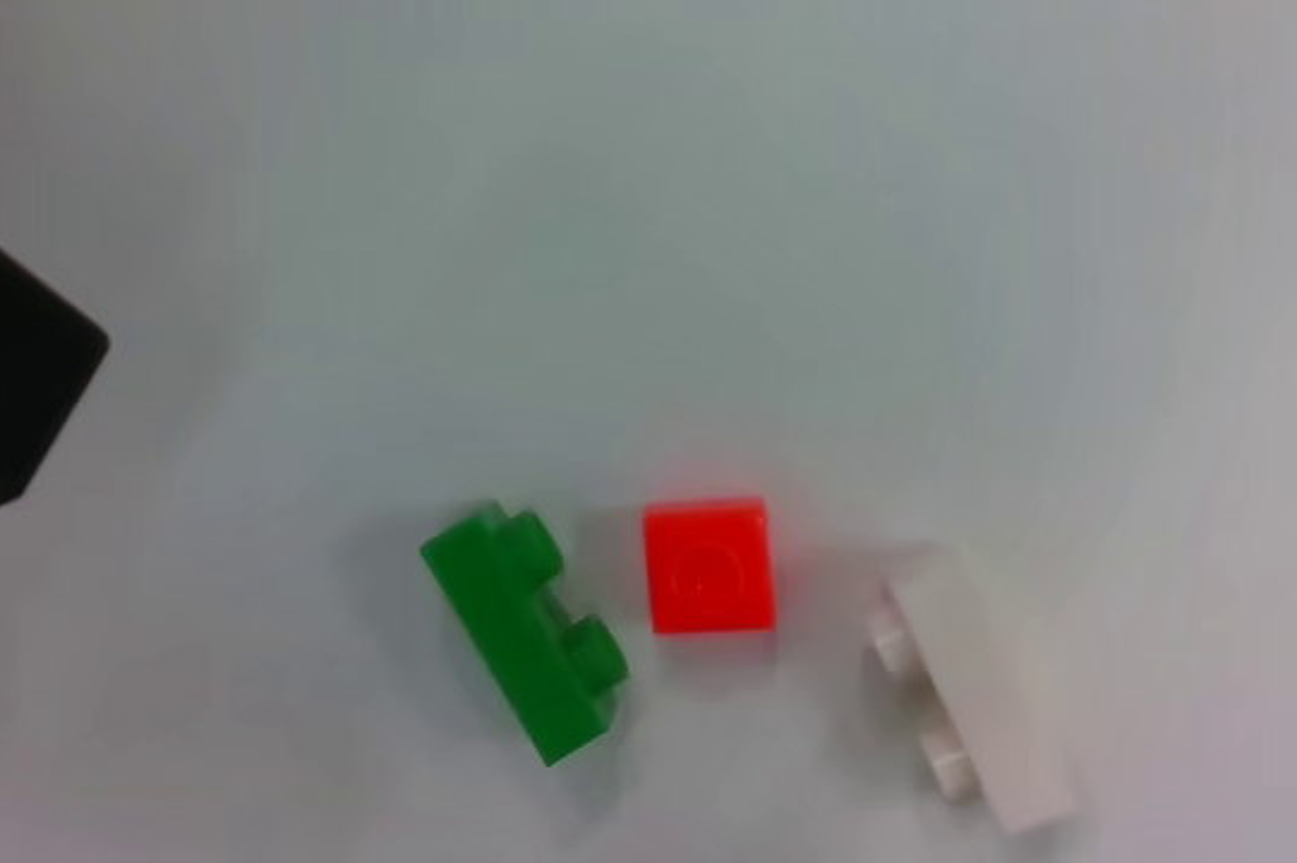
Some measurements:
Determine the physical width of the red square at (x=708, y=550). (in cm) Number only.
1.5
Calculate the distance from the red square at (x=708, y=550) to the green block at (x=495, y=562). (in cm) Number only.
2.7
